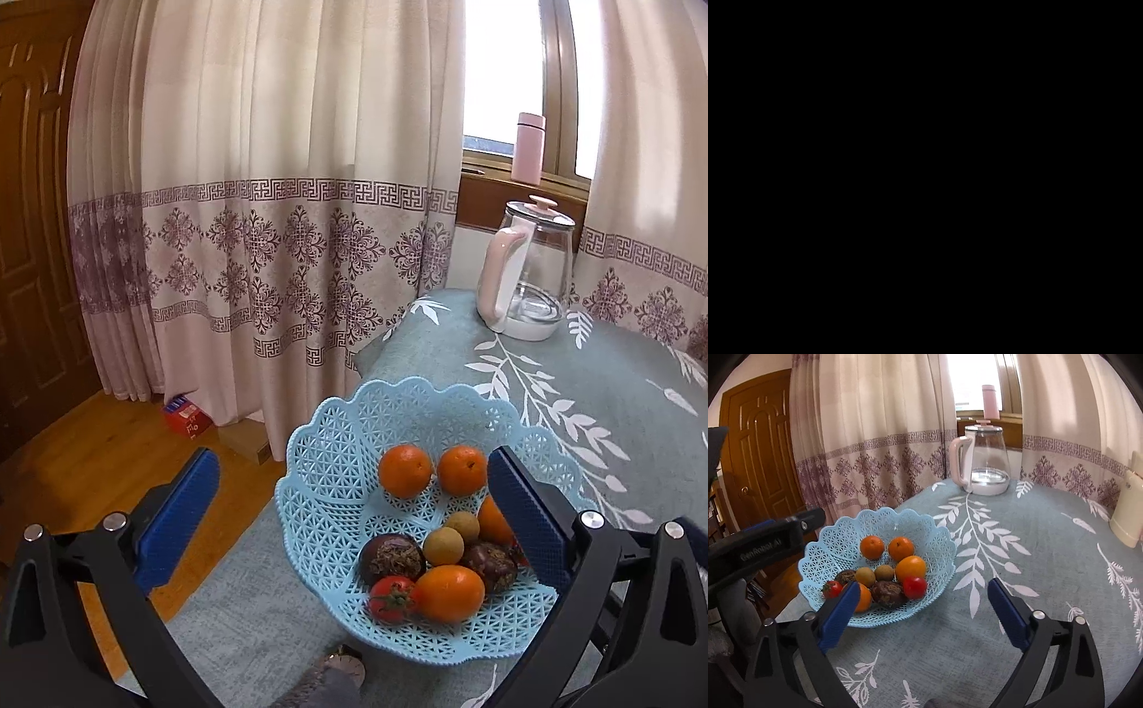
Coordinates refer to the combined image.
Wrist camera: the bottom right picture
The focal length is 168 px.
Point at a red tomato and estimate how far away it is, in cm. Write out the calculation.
Position in the image: (914, 587)
Endpoints: (902, 590), (927, 585)
Span in pixels = √((927 - 902)² + (590 - 585)²) = 25 px
Real span ≈ 2.8 cm
Distance = focal length · real span / span in pixels = 168 · 2.8 / 25 = 18.8 cm
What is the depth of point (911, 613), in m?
0.143
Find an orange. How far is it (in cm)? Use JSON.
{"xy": [910, 568], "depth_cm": 20.7}
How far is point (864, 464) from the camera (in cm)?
93.2
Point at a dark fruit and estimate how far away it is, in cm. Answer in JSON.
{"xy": [888, 593], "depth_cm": 18.0}
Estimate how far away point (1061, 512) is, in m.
0.317
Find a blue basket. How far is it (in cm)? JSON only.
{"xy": [939, 542], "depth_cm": 24.8}
